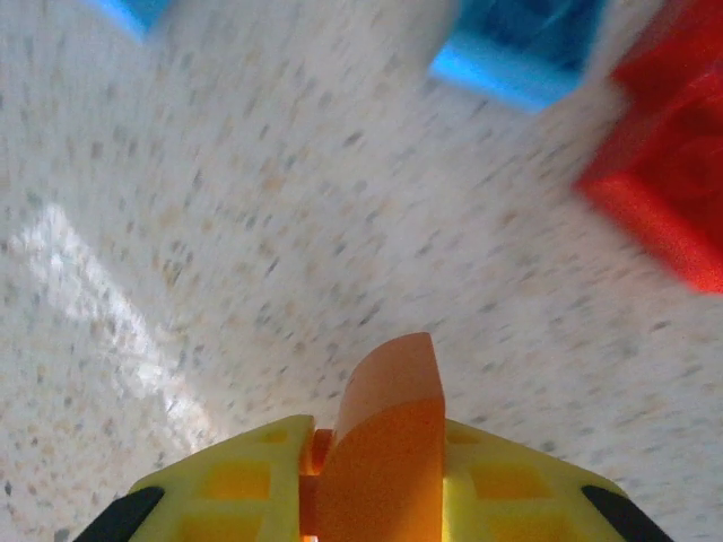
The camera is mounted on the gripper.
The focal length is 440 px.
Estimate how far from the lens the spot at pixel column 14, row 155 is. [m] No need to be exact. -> 0.11 m
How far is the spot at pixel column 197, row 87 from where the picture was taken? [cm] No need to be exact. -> 11 cm
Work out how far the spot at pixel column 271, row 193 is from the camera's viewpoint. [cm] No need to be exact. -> 11 cm
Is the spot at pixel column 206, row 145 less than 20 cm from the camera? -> Yes
